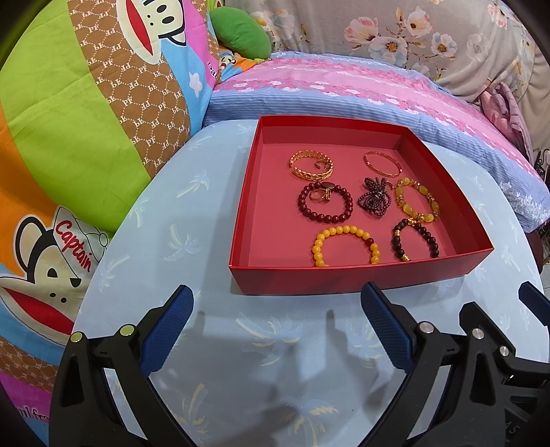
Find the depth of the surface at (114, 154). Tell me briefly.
About 8.3 inches from the camera.
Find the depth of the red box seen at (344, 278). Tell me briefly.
About 5.3 inches from the camera.
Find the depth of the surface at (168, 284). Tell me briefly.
About 6.8 inches from the camera.
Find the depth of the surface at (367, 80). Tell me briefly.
About 20.9 inches from the camera.
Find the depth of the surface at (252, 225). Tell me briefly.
About 8.3 inches from the camera.
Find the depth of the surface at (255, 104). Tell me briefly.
About 16.1 inches from the camera.
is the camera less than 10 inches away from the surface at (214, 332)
yes
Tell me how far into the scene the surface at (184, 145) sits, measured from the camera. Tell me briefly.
13.3 inches.
